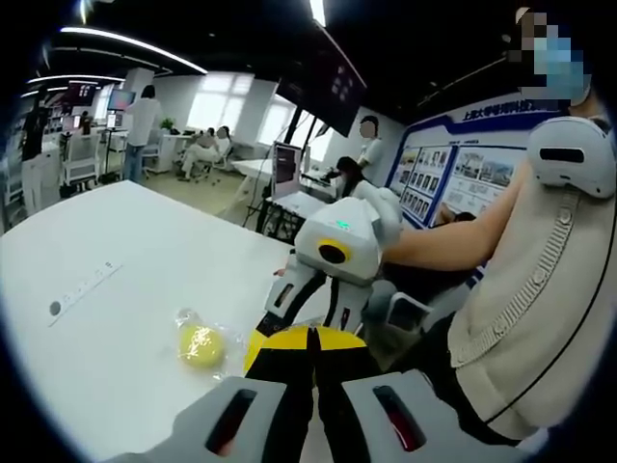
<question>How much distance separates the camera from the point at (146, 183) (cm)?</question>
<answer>249.7 cm</answer>
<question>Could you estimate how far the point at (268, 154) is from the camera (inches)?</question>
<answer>167.8 in</answer>
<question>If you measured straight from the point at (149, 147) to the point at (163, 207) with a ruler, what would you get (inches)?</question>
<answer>126.3 in</answer>
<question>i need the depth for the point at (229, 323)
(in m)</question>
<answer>0.366 m</answer>
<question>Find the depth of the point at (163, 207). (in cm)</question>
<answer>66.0 cm</answer>
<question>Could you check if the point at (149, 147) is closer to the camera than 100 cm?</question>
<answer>Nope</answer>
